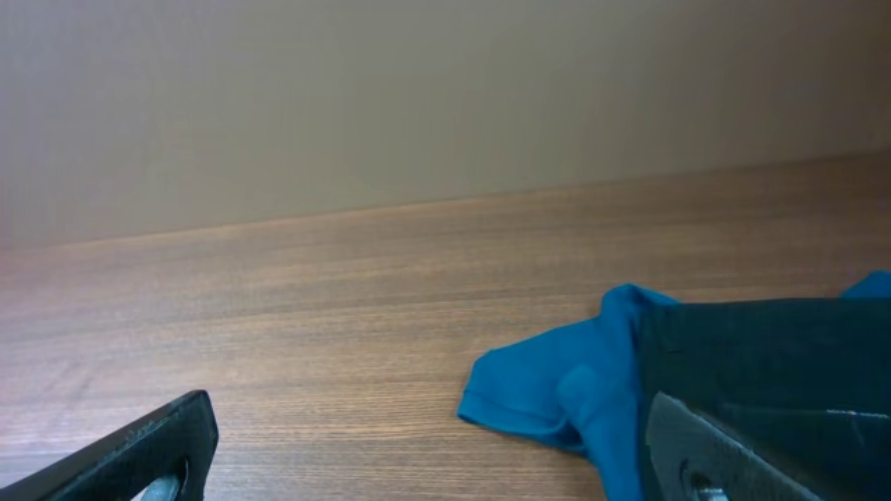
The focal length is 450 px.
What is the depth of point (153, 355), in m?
0.422
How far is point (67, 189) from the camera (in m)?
0.648
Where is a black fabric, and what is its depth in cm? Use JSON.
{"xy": [777, 363], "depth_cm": 27.7}
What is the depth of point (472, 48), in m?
0.526
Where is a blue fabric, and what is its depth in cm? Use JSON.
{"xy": [579, 415], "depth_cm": 26.0}
